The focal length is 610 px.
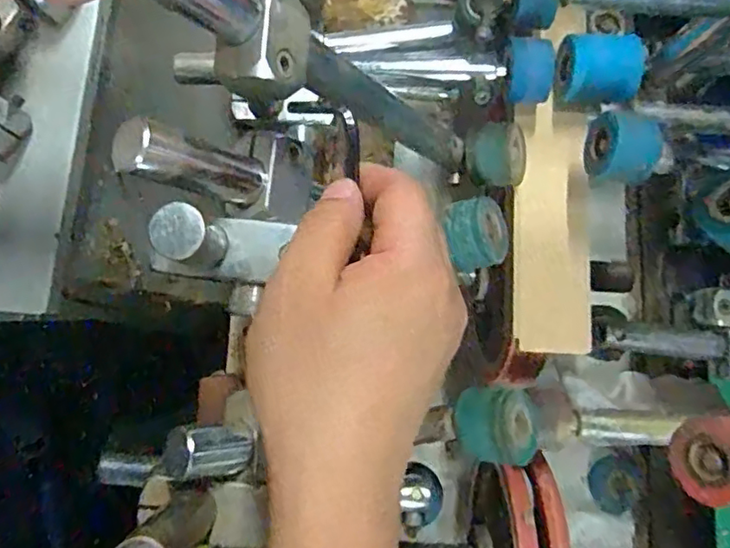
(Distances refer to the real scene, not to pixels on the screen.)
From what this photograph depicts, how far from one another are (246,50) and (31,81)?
8.70 inches

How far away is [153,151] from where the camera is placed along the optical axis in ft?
0.817

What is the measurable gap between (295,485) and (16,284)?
0.879 feet

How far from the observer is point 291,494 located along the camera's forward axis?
21.2cm

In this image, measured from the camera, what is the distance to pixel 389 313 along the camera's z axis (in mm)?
216

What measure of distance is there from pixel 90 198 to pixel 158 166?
0.713 feet

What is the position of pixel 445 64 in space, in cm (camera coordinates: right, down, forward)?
(6.2, -16.1, 45.6)

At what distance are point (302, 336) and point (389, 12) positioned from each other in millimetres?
449

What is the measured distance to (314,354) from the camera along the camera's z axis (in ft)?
0.708

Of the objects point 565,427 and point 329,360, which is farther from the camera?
point 565,427

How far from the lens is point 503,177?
0.430 metres

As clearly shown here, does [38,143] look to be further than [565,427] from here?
No

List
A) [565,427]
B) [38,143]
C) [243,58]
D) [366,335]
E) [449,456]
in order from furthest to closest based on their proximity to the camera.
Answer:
[449,456]
[565,427]
[38,143]
[243,58]
[366,335]

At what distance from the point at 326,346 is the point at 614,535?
0.572 metres

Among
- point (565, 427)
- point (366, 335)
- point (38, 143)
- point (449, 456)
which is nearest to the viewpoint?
point (366, 335)

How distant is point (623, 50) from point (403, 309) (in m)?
0.334

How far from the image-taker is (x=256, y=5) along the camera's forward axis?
251 mm

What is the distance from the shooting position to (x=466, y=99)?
0.461m

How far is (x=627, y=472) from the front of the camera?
687 millimetres

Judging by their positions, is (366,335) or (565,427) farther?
(565,427)

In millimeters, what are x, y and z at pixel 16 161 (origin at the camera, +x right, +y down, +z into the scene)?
(-229, -74, 388)

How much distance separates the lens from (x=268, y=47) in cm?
25.4

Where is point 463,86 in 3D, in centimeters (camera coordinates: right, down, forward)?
(7.6, -14.5, 46.0)
